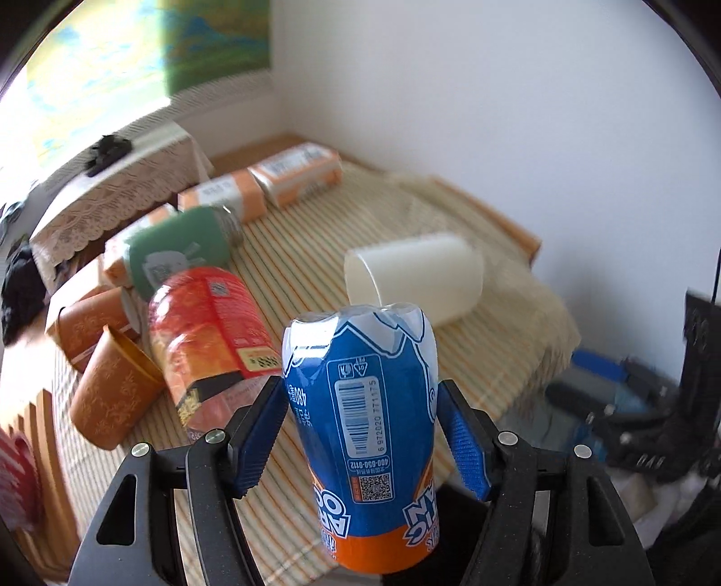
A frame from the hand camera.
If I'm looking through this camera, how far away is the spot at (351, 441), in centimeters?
8.1cm
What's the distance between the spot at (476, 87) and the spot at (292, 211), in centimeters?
72.6cm
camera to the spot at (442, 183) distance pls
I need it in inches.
18.8in
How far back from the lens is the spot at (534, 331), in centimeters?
23.7cm
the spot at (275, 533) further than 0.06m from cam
yes
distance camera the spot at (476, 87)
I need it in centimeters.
58.4cm
